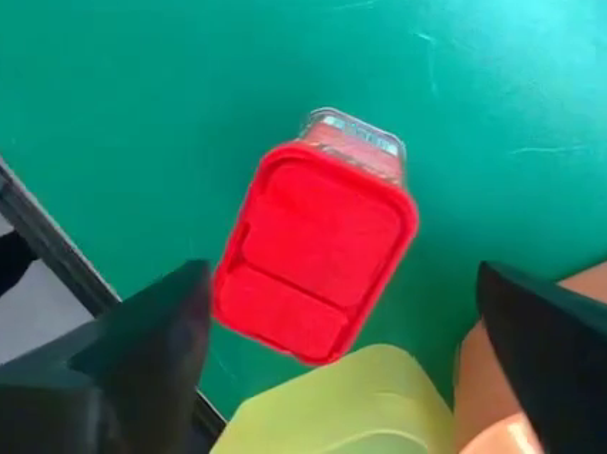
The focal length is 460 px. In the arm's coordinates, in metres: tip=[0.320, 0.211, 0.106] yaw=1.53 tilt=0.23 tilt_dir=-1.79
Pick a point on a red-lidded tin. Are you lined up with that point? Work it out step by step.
Red-lidded tin: pixel (317, 249)
Going straight down, the gripper lands at: (360, 241)
Offset right in the image ≈ -0.013 m
Offset up in the image ≈ -0.004 m
Image right, in the arm's axes = (cos(yaw), sin(yaw)) = (cos(1.53), sin(1.53)) = (0.041, 0.999)
Image up, in the arm's axes = (-sin(yaw), cos(yaw)) = (-0.999, 0.041)
Move = offset right × image right + offset up × image up = -0.013 × (0.041, 0.999) + (-0.004) × (-0.999, 0.041) = (0.003, -0.013) m
Target = tip + move = (0.320, 0.211) + (0.003, -0.013) = (0.323, 0.198) m
Length of the move = √(0.003² + (-0.013)²) = 0.013 m
Lined up (within 0.02 m)? 0.013 < 0.02, so yes
